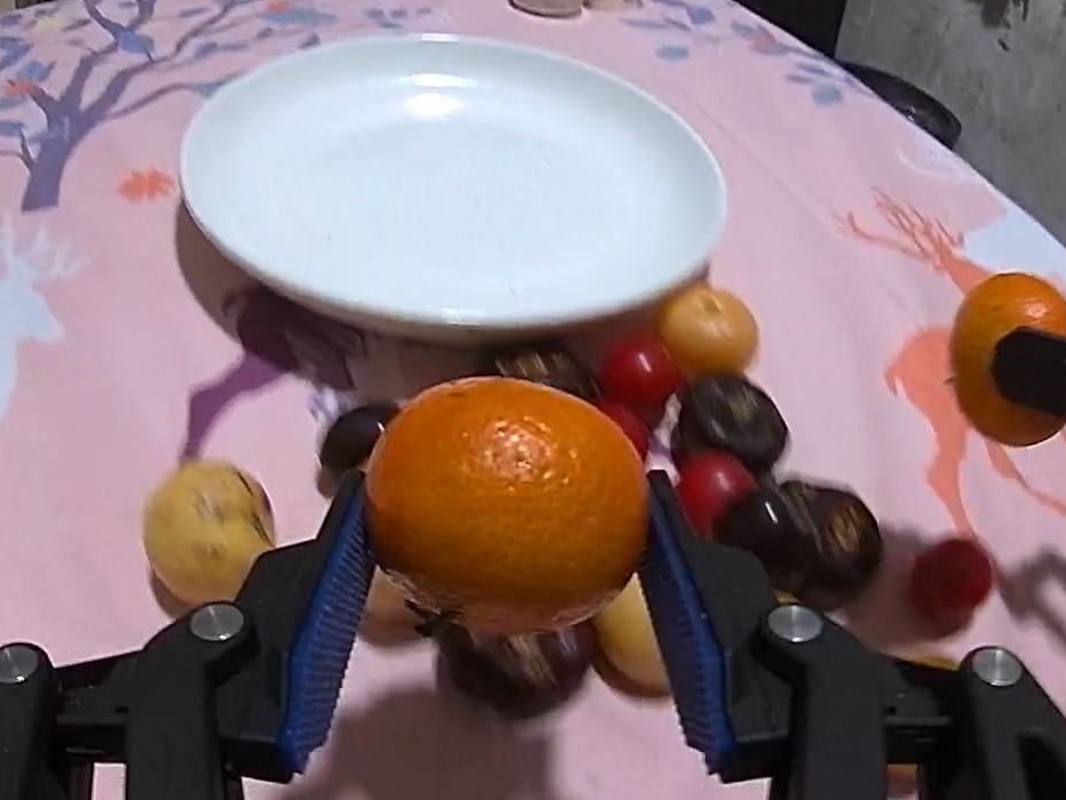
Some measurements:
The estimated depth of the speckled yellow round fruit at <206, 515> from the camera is 16.6 cm.
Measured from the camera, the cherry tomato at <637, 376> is 23.9 cm away.
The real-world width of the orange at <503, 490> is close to 4.2 cm.
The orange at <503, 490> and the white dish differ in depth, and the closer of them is the orange.
